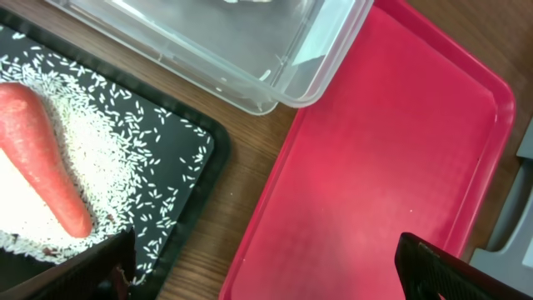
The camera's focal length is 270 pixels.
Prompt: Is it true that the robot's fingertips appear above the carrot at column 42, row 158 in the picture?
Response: No.

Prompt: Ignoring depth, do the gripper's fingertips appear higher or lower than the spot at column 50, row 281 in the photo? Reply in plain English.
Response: In the photo, the gripper's fingertips appear higher than the spot at column 50, row 281.

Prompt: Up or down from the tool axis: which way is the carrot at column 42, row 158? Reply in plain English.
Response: In gripper coordinates, pointing straight at the carrot at column 42, row 158 requires the gripper to move down.

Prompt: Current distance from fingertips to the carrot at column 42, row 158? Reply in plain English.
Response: Right now, the carrot at column 42, row 158 is 205 mm from the gripper tips.

